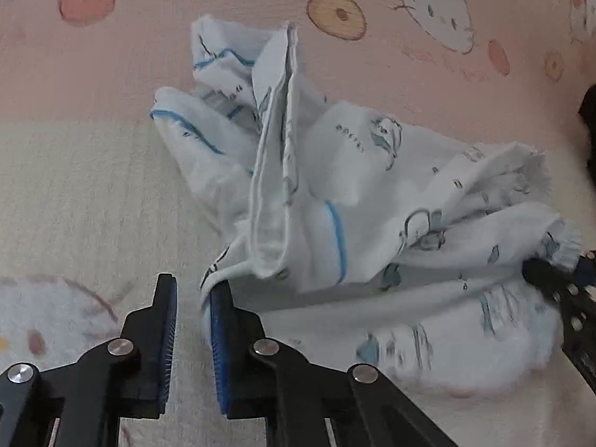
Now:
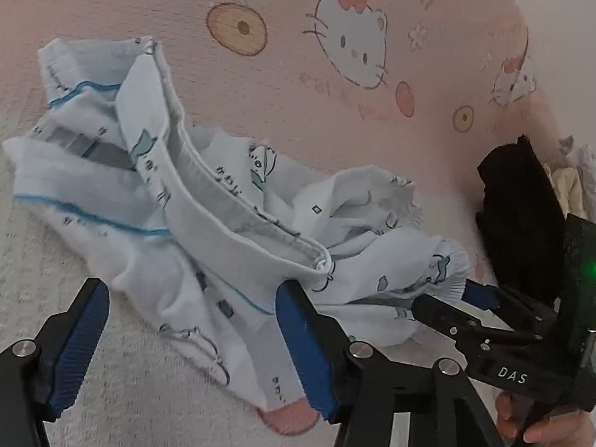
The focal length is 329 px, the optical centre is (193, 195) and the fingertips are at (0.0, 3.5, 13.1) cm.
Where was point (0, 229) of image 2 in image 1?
[170, 226]
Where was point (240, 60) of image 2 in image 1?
[348, 45]
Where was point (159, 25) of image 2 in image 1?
[267, 24]
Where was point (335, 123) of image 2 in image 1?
[446, 91]
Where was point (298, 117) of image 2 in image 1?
[413, 90]
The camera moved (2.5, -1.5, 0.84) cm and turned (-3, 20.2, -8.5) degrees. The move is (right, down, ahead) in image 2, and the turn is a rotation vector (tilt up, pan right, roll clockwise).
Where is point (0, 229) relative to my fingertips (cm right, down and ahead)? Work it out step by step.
Same point in image 1: (170, 226)
Lens distortion: too large to triangulate
Depth by eye ≈ 13.4 cm
Right of the camera ≈ -9.1 cm
Down from the camera ≈ 1.6 cm
From the fingertips = (right, down, depth) - fingertips = (-9.1, 1.6, 13.4) - (0.0, 3.5, 13.1) = (-9.1, -1.9, 0.3) cm
Would closing now pinch that exact spot? no
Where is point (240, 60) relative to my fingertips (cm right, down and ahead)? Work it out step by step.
Same point in image 1: (348, 45)
Lens distortion: too large to triangulate
Depth by eye ≈ 28.4 cm
Right of the camera ≈ 4.3 cm
Down from the camera ≈ -12.6 cm
From the fingertips = (right, down, depth) - fingertips = (4.3, -12.6, 28.4) - (0.0, 3.5, 13.1) = (4.3, -16.1, 15.3) cm
Would closing now pinch that exact spot? no
